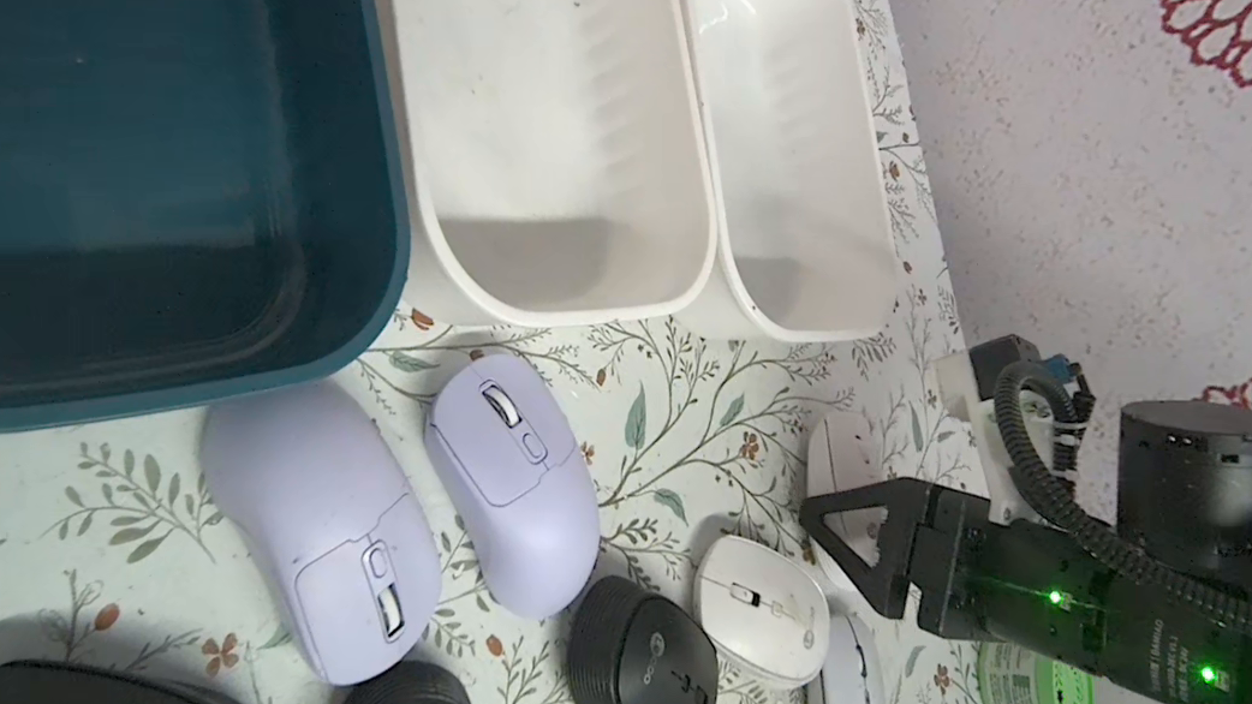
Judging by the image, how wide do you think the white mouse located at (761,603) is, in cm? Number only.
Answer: 6.0
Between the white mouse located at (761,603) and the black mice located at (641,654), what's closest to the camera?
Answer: black mice
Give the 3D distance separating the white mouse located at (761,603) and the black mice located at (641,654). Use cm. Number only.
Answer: 10.0
